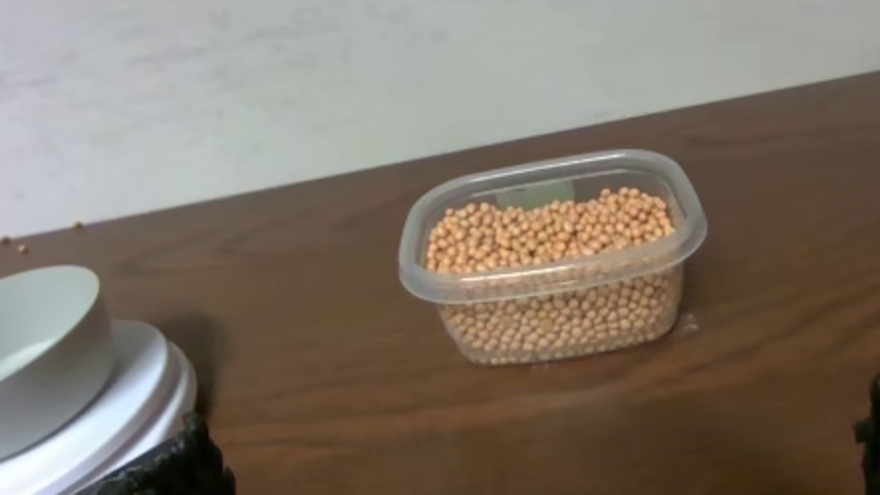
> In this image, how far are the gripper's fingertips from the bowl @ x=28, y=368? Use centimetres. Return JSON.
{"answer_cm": 30.2}
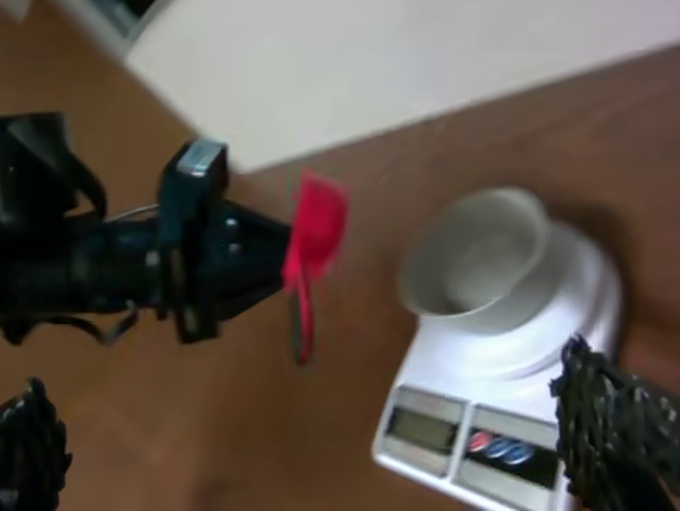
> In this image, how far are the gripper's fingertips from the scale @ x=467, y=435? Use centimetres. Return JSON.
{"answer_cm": 30.9}
